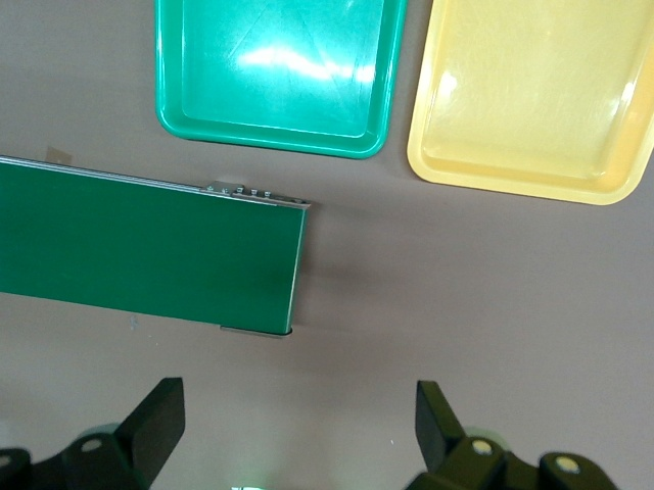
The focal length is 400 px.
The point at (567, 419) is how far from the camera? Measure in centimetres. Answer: Approximately 56.9 cm
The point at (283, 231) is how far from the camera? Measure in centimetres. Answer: Approximately 41.8 cm
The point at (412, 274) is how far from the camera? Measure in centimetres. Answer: Approximately 50.5 cm
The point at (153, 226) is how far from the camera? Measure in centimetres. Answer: Approximately 41.8 cm
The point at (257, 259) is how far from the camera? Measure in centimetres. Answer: Approximately 42.8 cm
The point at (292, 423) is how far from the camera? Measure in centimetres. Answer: Approximately 58.2 cm
